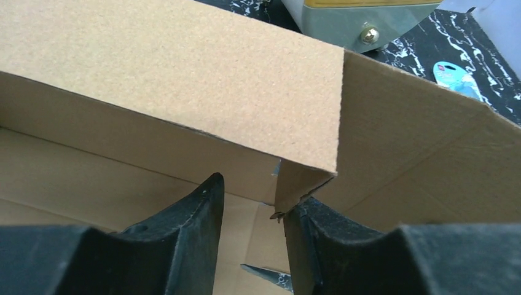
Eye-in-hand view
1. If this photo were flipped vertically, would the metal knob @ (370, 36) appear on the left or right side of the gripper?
Right
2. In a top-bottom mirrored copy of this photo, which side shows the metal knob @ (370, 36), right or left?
Right
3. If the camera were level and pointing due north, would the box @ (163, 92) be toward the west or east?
West
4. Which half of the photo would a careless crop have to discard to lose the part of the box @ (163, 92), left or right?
Left
